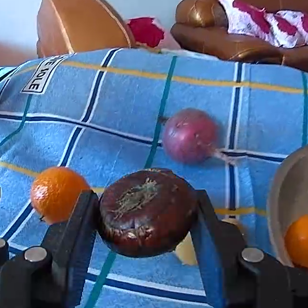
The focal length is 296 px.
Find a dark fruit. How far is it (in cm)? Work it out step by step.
Position in the image: (149, 212)
Edge pixels: (99, 213), (197, 213)
Span in the image = 197 − 99 = 98 px
Actual span ≈ 3.5 cm
Depth = focal length × actual span ÷ span in the image = 296 × 3.5 ÷ 98 = 10.6 cm
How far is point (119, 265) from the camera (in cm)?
17.7
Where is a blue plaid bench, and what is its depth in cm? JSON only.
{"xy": [119, 89], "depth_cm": 33.0}
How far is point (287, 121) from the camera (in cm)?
28.3
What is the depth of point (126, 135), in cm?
30.5
